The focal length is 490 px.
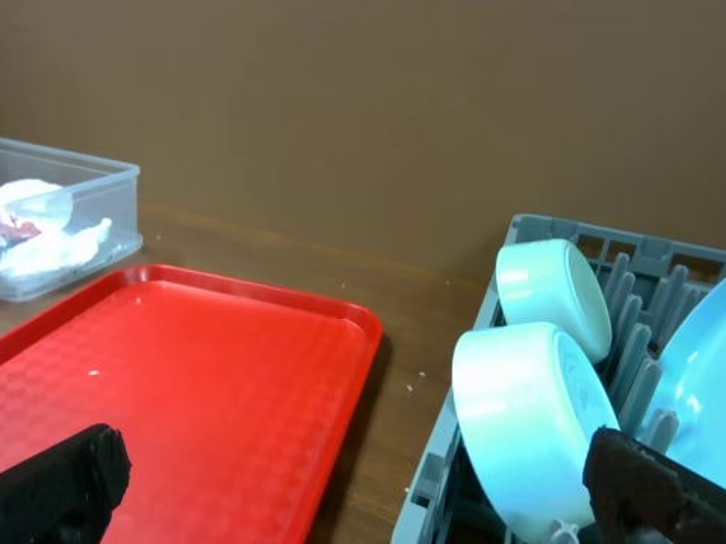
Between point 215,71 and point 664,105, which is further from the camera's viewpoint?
point 215,71

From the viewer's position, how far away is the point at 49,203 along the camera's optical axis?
477 mm

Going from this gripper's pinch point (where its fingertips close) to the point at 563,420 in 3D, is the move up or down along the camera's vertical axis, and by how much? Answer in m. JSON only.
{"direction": "down", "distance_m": 0.026}

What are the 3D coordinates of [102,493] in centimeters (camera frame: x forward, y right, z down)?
(8.6, -4.6, 3.9)

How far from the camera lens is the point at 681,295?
0.502m

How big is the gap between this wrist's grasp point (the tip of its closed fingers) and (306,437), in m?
0.273

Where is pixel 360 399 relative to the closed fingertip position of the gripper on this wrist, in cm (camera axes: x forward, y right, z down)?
(30.2, 0.0, 6.9)

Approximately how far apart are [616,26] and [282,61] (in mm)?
377

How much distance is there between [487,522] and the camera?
29.5cm

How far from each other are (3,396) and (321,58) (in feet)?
1.575

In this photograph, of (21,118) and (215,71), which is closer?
(215,71)

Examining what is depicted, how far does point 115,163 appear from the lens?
0.589 m

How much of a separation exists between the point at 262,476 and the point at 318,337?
0.558 feet

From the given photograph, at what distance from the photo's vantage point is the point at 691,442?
12.42 inches

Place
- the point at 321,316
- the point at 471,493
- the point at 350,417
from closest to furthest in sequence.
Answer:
the point at 471,493
the point at 350,417
the point at 321,316

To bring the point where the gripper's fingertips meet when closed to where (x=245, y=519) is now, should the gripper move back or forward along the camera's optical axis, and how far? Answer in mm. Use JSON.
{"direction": "forward", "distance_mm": 193}

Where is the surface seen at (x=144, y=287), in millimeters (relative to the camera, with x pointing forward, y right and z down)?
(528, -238, 17)

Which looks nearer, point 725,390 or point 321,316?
point 725,390

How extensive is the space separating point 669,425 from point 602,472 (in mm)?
222

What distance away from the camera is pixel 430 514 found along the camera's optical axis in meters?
0.199

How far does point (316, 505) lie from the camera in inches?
11.38

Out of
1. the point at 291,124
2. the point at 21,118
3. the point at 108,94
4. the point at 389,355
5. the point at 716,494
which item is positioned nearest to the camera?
the point at 716,494

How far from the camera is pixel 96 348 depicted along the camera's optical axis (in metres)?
0.421

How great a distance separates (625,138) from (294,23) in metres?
0.402

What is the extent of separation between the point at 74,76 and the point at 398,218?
1.820 feet

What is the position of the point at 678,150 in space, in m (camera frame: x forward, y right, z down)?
(0.503, 0.322, -0.124)

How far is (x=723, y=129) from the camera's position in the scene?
48.3 centimetres
